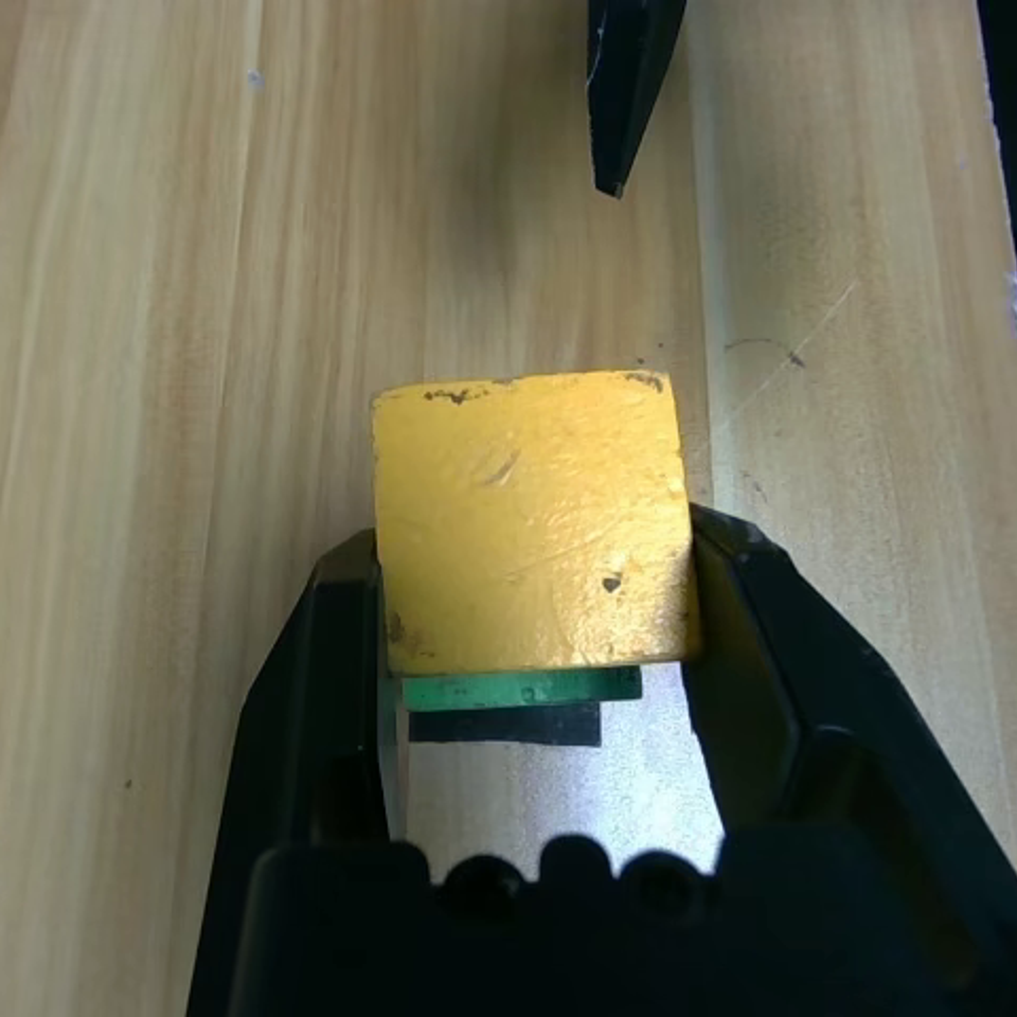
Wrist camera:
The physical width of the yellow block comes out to 0.041 meters.
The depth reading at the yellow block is 0.110 meters.
